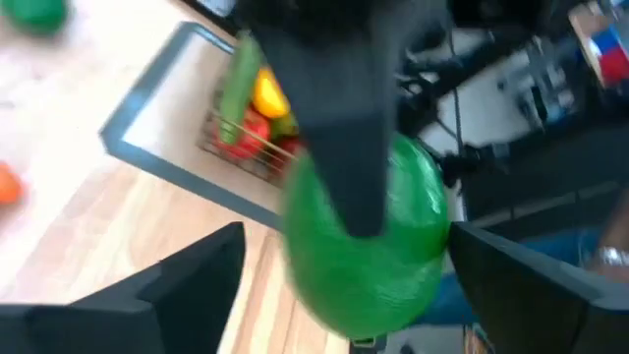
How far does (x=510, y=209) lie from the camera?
7.044ft

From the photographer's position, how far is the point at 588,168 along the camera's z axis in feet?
6.12

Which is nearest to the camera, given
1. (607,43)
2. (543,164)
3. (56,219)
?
(56,219)

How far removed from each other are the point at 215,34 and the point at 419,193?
56.4cm

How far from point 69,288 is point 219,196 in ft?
0.64

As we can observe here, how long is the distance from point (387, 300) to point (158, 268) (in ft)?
0.25

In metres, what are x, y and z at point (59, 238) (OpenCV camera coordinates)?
(-0.268, 0.061, 0.328)

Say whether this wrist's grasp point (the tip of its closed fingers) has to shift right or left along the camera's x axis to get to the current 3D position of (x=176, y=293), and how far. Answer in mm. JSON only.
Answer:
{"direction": "left", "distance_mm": 39}

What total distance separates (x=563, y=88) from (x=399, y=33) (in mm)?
4591

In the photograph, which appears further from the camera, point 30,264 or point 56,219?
point 56,219

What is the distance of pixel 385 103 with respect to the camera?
8.9cm

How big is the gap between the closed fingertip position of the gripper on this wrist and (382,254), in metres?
0.01

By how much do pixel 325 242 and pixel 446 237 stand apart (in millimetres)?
41

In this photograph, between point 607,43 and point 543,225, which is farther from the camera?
point 607,43

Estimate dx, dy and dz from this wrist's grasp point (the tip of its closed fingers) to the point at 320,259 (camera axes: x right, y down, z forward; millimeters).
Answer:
(-9, 9, 2)

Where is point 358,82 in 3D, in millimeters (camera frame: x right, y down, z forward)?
(12, -27, 89)

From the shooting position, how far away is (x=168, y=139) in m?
0.44

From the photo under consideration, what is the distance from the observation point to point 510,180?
2.25 meters

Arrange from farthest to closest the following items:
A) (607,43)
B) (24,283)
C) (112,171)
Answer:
(607,43), (112,171), (24,283)

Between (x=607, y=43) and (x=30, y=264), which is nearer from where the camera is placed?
(x=30, y=264)

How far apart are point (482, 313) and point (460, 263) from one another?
0.01 metres

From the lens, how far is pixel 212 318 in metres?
0.08

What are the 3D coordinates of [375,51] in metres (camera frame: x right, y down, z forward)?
(0.016, -0.035, 0.087)

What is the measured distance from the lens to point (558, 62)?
3.79 m

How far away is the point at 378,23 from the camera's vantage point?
8.5 centimetres

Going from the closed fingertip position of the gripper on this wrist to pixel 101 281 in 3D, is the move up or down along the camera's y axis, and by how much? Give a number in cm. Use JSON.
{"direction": "down", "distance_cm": 8.9}

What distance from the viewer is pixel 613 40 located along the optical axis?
3161mm
